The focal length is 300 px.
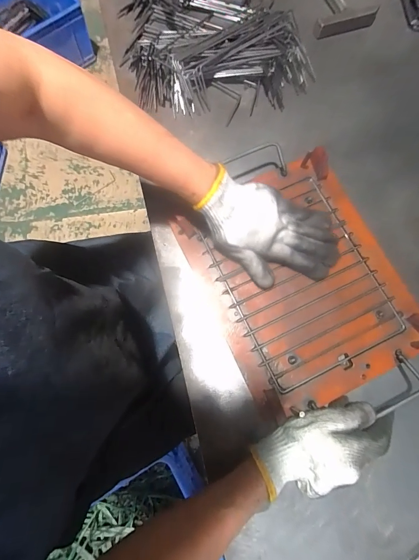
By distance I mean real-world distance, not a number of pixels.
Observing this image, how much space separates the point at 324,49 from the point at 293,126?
0.179 metres

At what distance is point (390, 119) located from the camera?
0.472 metres

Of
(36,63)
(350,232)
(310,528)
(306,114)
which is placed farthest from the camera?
(306,114)

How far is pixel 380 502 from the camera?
0.345m

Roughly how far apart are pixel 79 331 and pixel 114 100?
0.702 feet

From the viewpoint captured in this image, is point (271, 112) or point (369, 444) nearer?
point (369, 444)

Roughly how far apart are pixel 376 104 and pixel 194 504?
0.601 metres

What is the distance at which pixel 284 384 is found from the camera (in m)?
0.366

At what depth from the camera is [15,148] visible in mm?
1232

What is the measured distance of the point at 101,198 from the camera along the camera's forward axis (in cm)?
119.9

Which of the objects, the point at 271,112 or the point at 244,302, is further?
the point at 271,112

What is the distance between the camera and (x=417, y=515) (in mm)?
337

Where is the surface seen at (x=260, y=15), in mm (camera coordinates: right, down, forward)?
(83, -432, 491)

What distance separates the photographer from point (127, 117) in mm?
280

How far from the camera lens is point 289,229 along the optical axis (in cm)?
38.7

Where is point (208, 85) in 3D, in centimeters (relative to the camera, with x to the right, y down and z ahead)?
(-0.2, -31.6, 48.7)

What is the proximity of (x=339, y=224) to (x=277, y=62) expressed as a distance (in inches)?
11.05

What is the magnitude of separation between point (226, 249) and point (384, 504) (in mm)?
347

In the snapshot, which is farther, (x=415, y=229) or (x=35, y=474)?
(x=415, y=229)

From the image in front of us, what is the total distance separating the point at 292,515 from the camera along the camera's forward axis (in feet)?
1.121

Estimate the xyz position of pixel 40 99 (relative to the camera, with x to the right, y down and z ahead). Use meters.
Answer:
(-0.137, -0.146, 0.243)

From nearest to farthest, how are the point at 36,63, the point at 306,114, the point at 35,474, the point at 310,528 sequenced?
the point at 35,474
the point at 36,63
the point at 310,528
the point at 306,114

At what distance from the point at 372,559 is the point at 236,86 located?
2.142 feet
